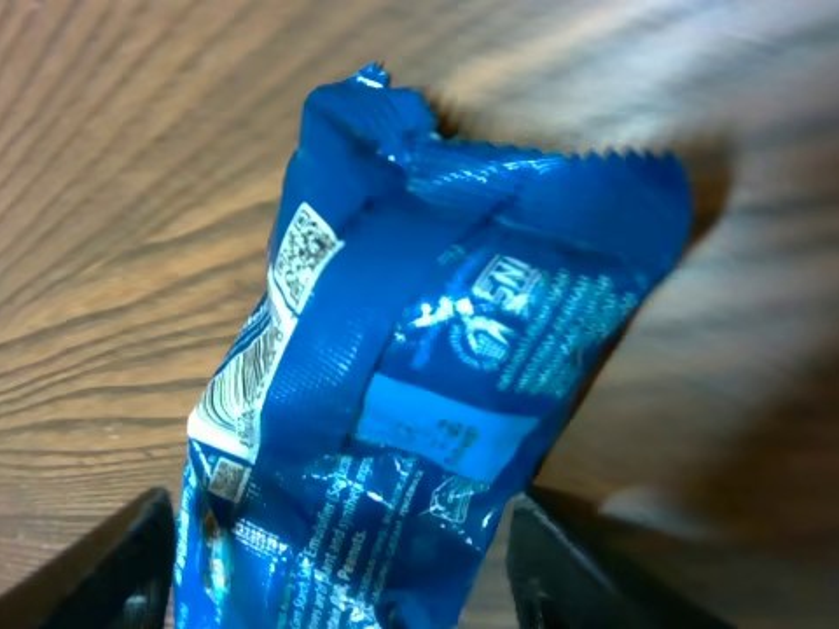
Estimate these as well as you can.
The left/right displacement of the packet at (x=472, y=255) relative to the tool tip is 0.016 m to the right.
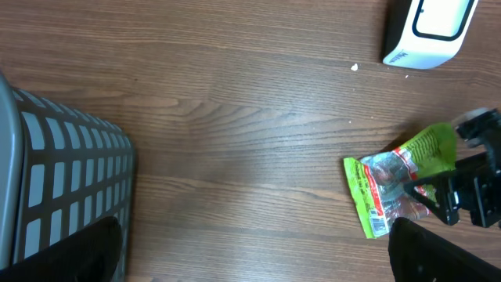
The left/right displacement of the packet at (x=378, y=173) relative to the tool tip is 0.200 m to the right.
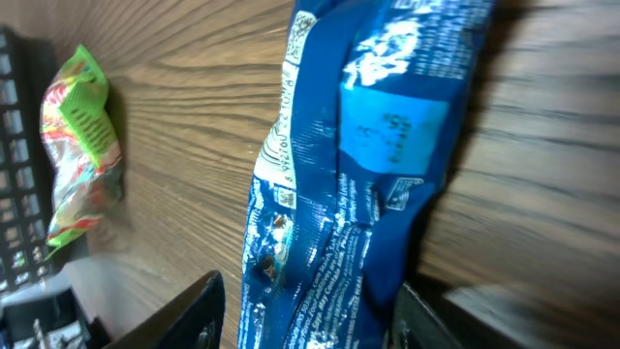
The left/right displacement of the packet at (x=78, y=136) relative to the tool tip is 0.170 m to the left.
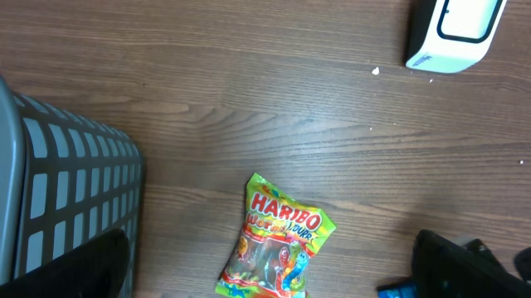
The left/right displacement of the packet relative to the tool tip is 0.029 m to the right.
